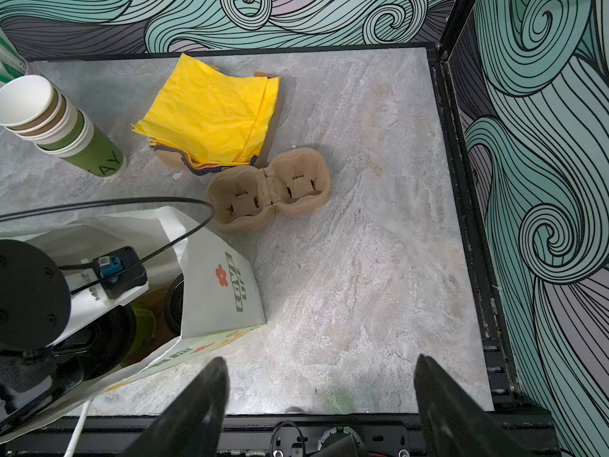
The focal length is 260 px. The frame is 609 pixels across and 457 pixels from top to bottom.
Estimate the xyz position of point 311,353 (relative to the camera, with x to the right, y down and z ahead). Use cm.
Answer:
(1.3, 19.2, 42.6)

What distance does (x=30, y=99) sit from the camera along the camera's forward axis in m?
0.402

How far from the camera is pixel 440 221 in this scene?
19.02 inches

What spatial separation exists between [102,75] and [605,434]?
42.59 inches

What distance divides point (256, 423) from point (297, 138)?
490 mm

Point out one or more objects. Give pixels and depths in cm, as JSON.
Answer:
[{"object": "spare carrier", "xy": [273, 190], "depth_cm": 44.9}]

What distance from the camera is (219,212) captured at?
1.496 ft

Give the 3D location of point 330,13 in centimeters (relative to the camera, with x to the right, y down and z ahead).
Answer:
(6.3, -46.8, 59.3)

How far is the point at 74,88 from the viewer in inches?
24.47

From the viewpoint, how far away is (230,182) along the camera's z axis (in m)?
0.475

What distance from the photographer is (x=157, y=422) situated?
2.64 inches

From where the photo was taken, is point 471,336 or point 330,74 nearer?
point 471,336

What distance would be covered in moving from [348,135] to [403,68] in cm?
22.7

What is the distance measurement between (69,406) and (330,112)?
57.6 cm

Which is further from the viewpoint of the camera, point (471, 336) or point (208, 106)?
point (208, 106)

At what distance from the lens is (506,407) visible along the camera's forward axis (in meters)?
0.403

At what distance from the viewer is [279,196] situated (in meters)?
0.451

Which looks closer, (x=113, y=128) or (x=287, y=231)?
(x=287, y=231)
